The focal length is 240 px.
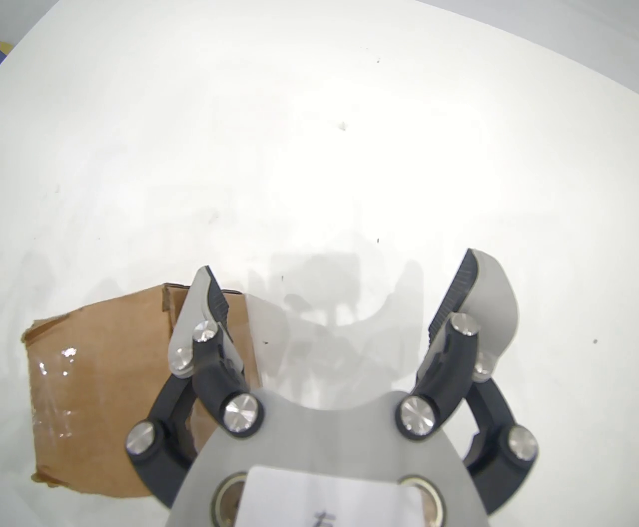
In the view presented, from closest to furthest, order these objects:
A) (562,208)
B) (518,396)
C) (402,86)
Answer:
(518,396) < (562,208) < (402,86)

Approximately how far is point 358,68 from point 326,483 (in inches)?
11.19

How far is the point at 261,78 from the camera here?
0.227 metres

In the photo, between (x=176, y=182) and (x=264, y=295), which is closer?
(x=264, y=295)

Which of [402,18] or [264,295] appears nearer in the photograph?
[264,295]

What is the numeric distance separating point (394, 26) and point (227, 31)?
17.7 cm

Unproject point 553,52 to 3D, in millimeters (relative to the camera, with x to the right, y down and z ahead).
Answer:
(228, -198, 217)

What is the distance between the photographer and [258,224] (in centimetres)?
19.3

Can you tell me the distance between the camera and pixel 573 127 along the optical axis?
0.198 metres

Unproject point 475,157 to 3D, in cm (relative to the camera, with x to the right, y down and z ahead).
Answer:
(12.4, -7.7, 19.6)

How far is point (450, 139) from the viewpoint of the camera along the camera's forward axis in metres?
0.200

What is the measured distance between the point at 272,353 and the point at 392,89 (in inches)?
9.66

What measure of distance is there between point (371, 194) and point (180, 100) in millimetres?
211

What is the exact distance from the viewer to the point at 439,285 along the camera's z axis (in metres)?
0.174

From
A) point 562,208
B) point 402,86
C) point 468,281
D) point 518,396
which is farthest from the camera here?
point 402,86

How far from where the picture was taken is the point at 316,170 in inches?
7.90

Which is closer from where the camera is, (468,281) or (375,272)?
(468,281)

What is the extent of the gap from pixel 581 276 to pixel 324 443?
0.225m

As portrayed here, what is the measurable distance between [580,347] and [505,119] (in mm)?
189

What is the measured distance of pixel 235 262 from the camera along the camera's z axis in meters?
0.187

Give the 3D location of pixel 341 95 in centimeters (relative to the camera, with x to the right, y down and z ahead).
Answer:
(1.6, -14.2, 21.7)

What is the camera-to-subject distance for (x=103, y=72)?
0.246m

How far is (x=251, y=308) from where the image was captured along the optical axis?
17.8 cm
